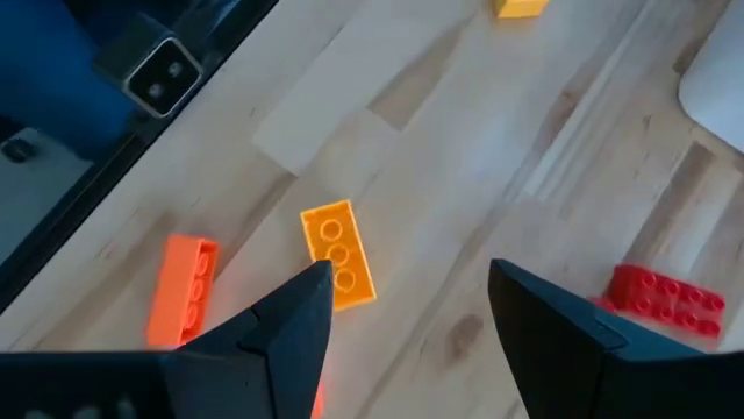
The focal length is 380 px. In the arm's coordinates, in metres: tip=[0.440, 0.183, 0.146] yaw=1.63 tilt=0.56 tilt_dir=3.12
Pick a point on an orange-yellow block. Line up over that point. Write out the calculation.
Orange-yellow block: pixel (329, 222)
Spot straight below the gripper: (382, 281)
Gap right in the image ≈ -0.035 m
Gap up in the image ≈ 0.035 m
Image right, in the arm's axes = (cos(yaw), sin(yaw)) = (cos(1.63), sin(1.63)) = (-0.059, 0.998)
Image up, in the arm's axes = (-sin(yaw), cos(yaw)) = (-0.998, -0.059)
Move = gap right × image right + gap up × image up = -0.035 × (-0.059, 0.998) + 0.035 × (-0.998, -0.059) = (-0.033, -0.037) m
New position = tip + move = (0.440, 0.183) + (-0.033, -0.037) = (0.407, 0.146) m
Distance to move = √((-0.033)² + (-0.037)²) = 0.050 m
Lined up already (within 0.02 m)? 0.050 ≥ 0.02, so no
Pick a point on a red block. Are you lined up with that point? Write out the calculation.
Red block: pixel (644, 292)
Spot straight below the gripper: (382, 281)
Gap right in the image ≈ 0.171 m
Gap up in the image ≈ -0.006 m
Image right, in the arm's axes = (cos(yaw), sin(yaw)) = (cos(1.63), sin(1.63)) = (-0.059, 0.998)
Image up, in the arm's axes = (-sin(yaw), cos(yaw)) = (-0.998, -0.059)
Move = gap right × image right + gap up × image up = 0.171 × (-0.059, 0.998) + (-0.006) × (-0.998, -0.059) = (-0.004, 0.171) m
New position = tip + move = (0.440, 0.183) + (-0.004, 0.171) = (0.436, 0.354) m
Distance to move = √((-0.004)² + 0.171²) = 0.171 m
Lined up (within 0.02 m)? 0.171 ≥ 0.02, so no
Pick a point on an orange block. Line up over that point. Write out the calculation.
Orange block: pixel (190, 261)
Spot straight below the gripper: (382, 281)
Gap right in the image ≈ -0.114 m
Gap up in the image ≈ 0.010 m
Image right, in the arm's axes = (cos(yaw), sin(yaw)) = (cos(1.63), sin(1.63)) = (-0.059, 0.998)
Image up, in the arm's axes = (-sin(yaw), cos(yaw)) = (-0.998, -0.059)
Move = gap right × image right + gap up × image up = -0.114 × (-0.059, 0.998) + 0.010 × (-0.998, -0.059) = (-0.003, -0.114) m
New position = tip + move = (0.440, 0.183) + (-0.003, -0.114) = (0.437, 0.069) m
Distance to move = √((-0.003)² + (-0.114)²) = 0.114 m
Lined up already (within 0.02 m)? 0.114 ≥ 0.02, so no
